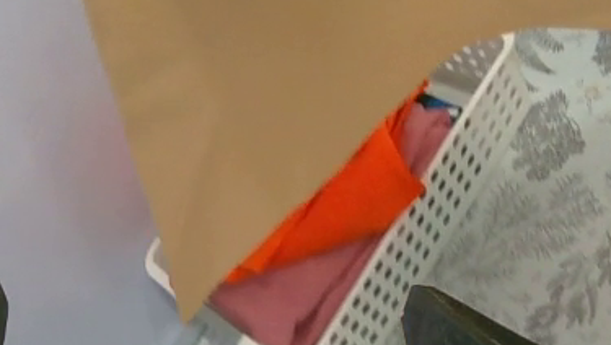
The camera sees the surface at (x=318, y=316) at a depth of 0.492 meters.
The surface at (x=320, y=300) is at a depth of 0.498 meters.
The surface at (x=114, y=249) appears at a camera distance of 0.590 meters.
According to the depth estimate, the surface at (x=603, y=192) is 0.517 meters from the camera.
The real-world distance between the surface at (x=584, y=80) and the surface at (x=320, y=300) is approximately 0.265 meters.
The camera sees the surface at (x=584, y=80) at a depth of 0.566 meters.
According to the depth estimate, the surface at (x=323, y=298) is 0.499 meters from the camera.
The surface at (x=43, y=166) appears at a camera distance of 0.521 meters.
